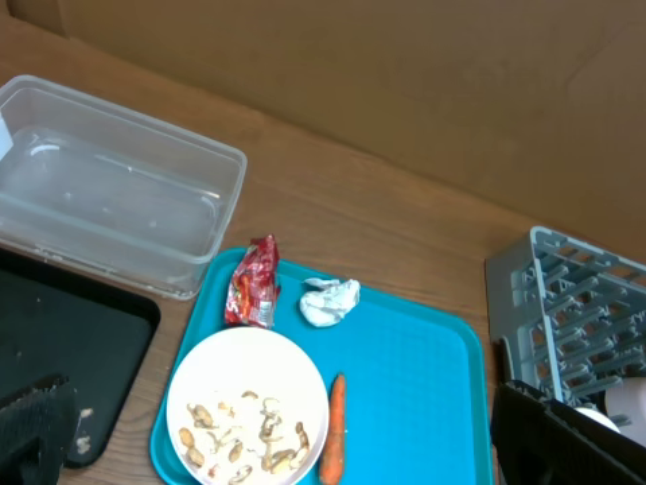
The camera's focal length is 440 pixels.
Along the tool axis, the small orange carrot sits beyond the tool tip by 259 millimeters.
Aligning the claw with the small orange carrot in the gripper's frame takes 50 millimeters to the right and 352 millimeters down.
